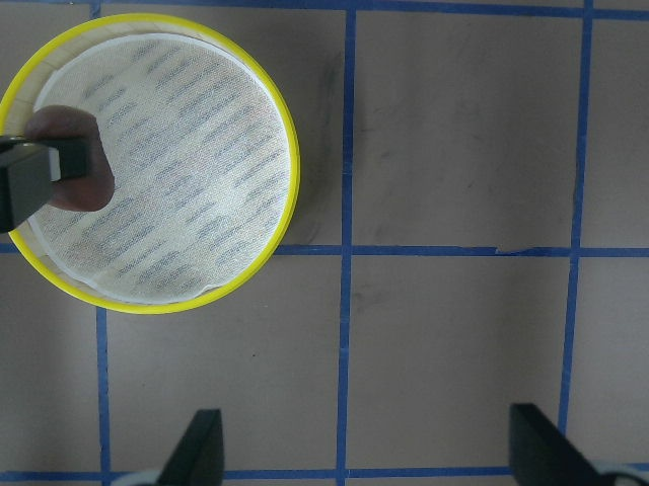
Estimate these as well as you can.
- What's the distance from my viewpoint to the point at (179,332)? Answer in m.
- Roughly 0.472 m.
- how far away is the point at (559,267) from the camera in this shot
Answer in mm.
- Roughly 484 mm.
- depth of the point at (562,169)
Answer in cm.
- Roughly 47.4 cm.
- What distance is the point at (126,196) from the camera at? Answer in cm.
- Roughly 37.4 cm.
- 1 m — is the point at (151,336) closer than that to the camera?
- Yes.
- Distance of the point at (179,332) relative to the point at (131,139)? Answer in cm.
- Roughly 20.1 cm.
